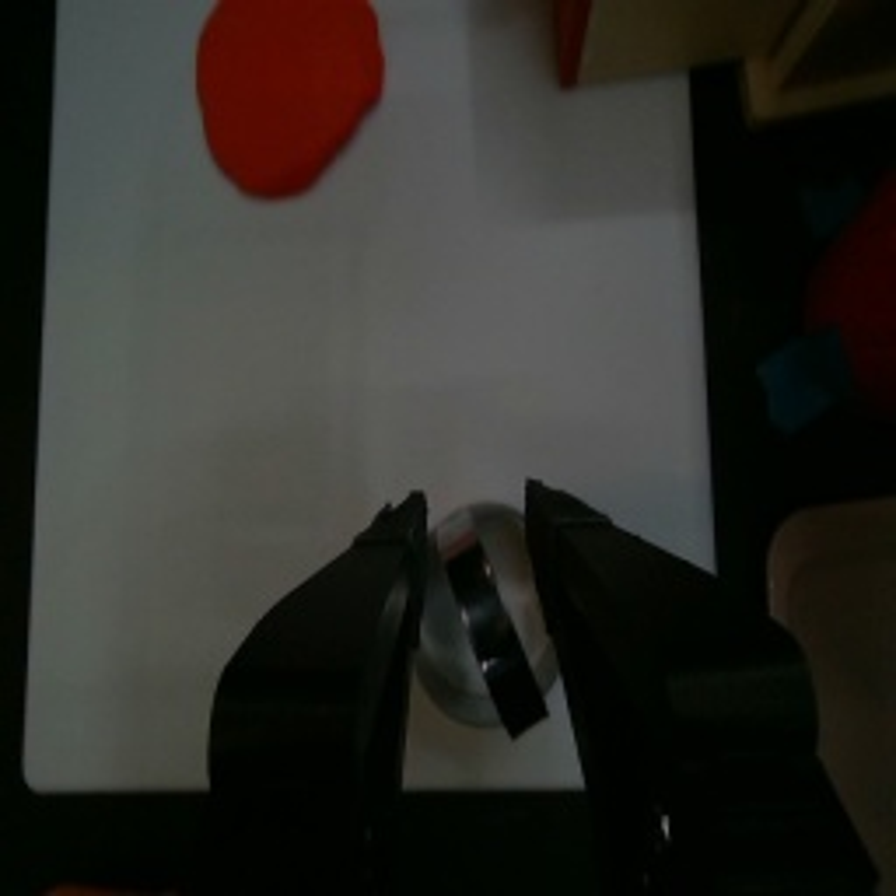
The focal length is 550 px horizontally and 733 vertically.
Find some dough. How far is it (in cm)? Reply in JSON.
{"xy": [292, 89], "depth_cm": 23.0}
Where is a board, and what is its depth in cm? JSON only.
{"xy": [211, 460], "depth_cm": 22.6}
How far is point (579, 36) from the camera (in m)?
0.210
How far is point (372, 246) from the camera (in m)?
0.231
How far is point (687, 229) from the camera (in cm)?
22.8
